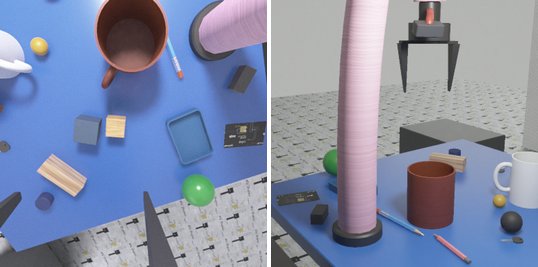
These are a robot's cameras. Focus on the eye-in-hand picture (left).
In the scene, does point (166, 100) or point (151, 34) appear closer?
point (151, 34)

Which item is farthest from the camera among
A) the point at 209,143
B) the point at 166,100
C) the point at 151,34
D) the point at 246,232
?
the point at 246,232

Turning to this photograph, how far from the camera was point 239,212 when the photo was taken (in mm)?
1211

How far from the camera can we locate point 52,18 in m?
0.295

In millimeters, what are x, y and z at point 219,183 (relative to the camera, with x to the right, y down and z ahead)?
(202, 118, 407)

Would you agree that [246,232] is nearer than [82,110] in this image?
No

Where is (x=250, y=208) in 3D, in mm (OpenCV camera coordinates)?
(813, 516, 1203)

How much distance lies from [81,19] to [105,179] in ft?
1.037

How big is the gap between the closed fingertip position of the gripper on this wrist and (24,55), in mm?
297

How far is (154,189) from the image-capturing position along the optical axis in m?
0.406

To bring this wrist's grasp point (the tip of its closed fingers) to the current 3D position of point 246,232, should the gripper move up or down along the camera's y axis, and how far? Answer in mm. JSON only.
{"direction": "down", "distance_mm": 672}

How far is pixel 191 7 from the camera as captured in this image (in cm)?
29.6

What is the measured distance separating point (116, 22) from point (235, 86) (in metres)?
0.240

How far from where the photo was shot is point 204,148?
0.375m

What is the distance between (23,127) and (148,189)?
0.300 meters

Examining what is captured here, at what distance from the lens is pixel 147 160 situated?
38.3 cm

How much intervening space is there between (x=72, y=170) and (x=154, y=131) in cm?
19.6

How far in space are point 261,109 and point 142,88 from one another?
0.808 feet

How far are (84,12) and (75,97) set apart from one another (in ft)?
0.474

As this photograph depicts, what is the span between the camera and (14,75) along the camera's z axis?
31.5 cm

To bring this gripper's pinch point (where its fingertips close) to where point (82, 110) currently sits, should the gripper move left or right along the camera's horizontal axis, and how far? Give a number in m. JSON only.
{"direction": "left", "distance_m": 0.060}

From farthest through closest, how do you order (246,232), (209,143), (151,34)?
(246,232) > (209,143) > (151,34)

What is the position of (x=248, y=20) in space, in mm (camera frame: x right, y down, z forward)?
(114, -112, 173)

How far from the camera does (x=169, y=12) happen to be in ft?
0.976

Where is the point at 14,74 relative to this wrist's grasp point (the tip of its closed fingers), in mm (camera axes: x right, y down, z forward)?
(-172, -156, 171)

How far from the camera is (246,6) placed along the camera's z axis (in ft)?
0.557
